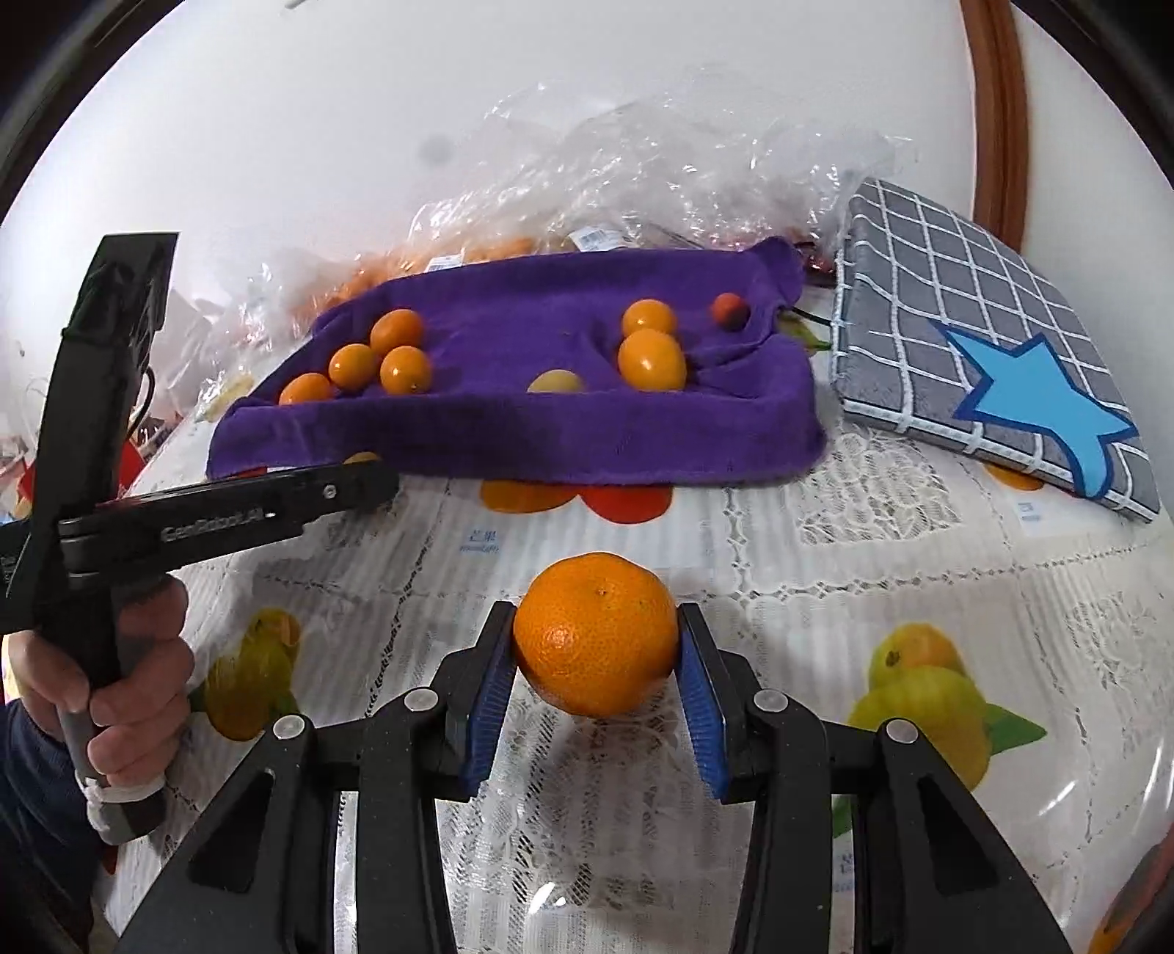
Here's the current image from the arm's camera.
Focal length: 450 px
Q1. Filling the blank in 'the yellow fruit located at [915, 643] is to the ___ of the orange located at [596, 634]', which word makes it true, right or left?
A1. Right

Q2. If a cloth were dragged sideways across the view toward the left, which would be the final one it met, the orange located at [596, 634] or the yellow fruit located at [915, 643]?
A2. The orange

